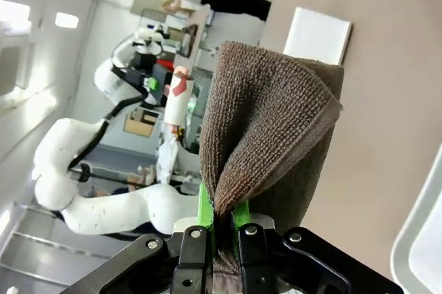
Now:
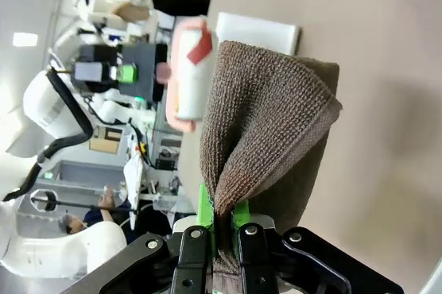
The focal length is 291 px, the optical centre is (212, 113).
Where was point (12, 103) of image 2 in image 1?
[48, 80]
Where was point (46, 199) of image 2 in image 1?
[80, 170]
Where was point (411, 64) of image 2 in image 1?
[422, 47]
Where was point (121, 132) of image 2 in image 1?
[157, 116]
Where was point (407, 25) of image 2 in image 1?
[421, 25]
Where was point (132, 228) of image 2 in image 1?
hidden
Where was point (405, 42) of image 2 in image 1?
[419, 35]
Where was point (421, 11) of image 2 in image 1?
[430, 17]
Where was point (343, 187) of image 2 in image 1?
[379, 124]
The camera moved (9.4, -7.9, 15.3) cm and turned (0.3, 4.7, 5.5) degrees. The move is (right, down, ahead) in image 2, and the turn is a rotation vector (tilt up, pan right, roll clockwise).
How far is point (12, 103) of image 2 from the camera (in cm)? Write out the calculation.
In image 1: (48, 80)
Lens distortion: too large to triangulate
Depth ≈ 337.0 cm
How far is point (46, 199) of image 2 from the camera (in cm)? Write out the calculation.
In image 1: (80, 170)
Lens distortion: too large to triangulate
Depth ≈ 190.7 cm
